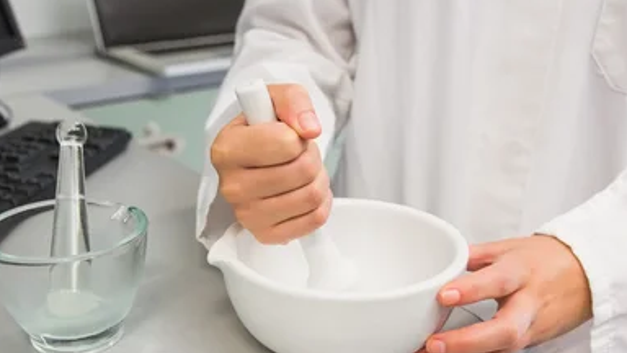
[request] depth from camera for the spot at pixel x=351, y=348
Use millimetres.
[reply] 663
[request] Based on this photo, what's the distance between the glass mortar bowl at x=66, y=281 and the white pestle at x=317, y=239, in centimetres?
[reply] 14.6
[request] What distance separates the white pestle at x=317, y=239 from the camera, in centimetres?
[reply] 71.7
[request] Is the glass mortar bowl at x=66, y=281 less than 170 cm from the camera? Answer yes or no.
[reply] Yes
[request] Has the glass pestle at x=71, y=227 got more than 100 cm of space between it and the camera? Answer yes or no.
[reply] No
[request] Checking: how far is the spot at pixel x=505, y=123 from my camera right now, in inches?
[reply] 32.1
